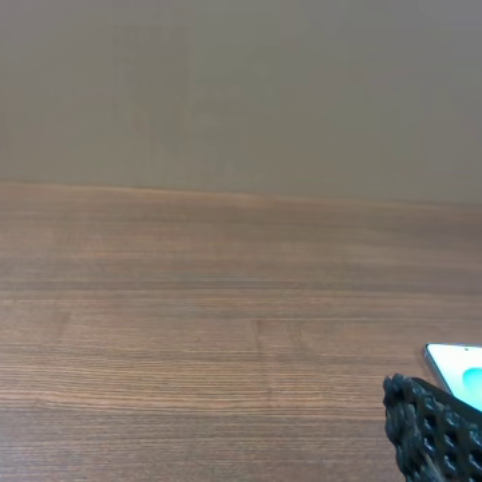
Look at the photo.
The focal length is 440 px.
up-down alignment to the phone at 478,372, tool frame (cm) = 17 down
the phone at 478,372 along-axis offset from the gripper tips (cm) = 19
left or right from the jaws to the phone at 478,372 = right
